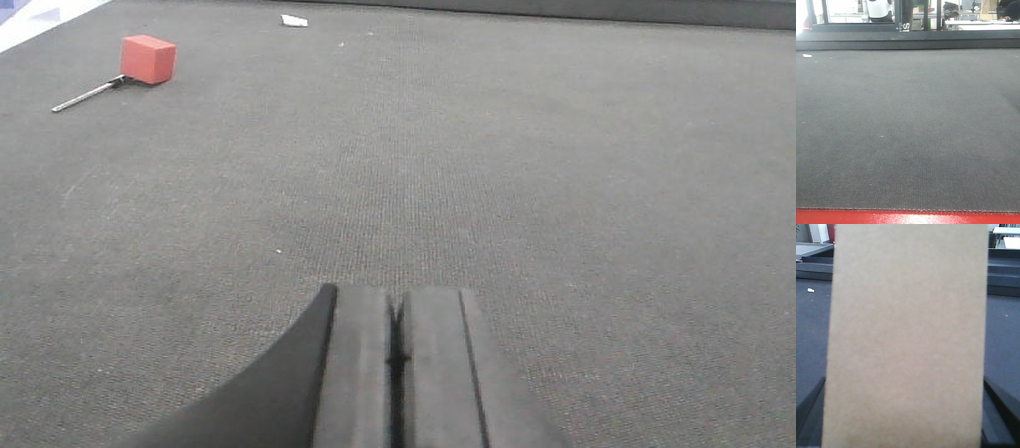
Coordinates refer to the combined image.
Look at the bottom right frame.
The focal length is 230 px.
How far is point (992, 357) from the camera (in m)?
0.58
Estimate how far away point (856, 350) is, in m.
0.09
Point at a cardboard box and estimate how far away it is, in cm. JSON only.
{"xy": [906, 331], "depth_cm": 8.6}
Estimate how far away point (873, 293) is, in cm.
8.7
